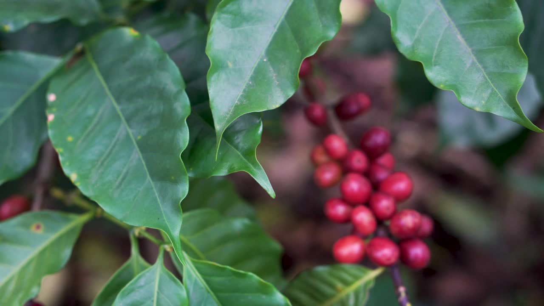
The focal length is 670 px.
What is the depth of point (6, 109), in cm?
30.0
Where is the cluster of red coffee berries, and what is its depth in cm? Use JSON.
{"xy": [366, 189], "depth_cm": 31.4}
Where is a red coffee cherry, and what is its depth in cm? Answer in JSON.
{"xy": [352, 106], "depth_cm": 33.8}
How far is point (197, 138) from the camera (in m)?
0.27
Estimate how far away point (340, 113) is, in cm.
34.4
